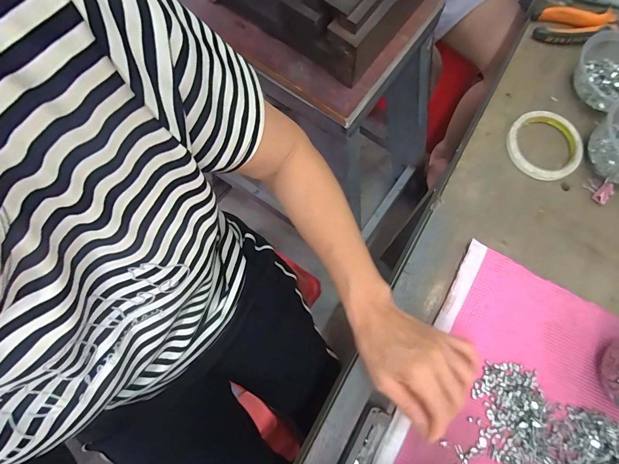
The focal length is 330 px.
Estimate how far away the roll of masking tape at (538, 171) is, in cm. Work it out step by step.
Edge pixels: (506, 145), (583, 145)
True span: about 10.2 cm
Span in pixels = 583 - 506 = 77 px
Distance from the camera = focal length * true span / span in pixels = 330 * 10.2 / 77 = 43.7 cm
